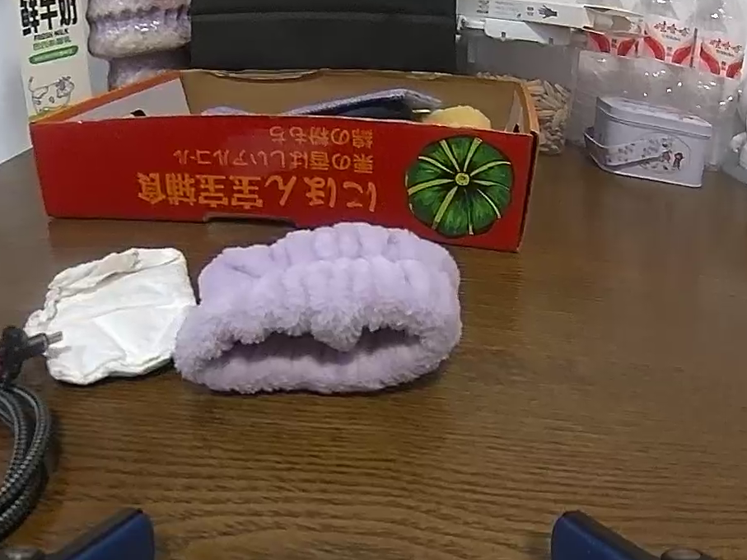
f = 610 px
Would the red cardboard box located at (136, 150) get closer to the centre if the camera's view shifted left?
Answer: yes
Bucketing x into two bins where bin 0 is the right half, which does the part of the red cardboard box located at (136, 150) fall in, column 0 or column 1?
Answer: column 1
